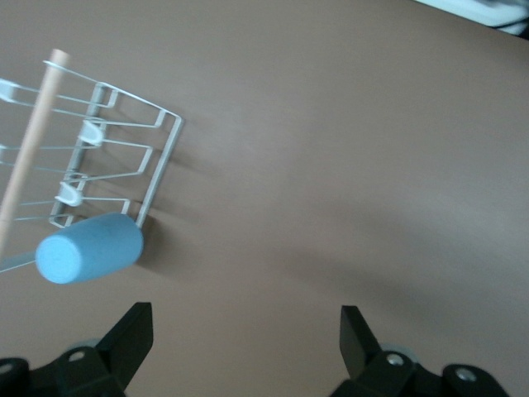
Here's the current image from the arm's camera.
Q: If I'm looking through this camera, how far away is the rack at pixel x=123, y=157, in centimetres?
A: Maybe 47.5 centimetres.
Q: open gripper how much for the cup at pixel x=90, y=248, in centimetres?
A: Around 6.7 centimetres across.
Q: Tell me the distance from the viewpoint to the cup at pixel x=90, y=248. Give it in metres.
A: That's 0.343 metres.
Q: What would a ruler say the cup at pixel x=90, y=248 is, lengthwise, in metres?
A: Roughly 0.122 metres at its longest.
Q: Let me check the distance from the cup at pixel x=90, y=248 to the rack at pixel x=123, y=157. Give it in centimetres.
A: Best guess: 17.8 centimetres.
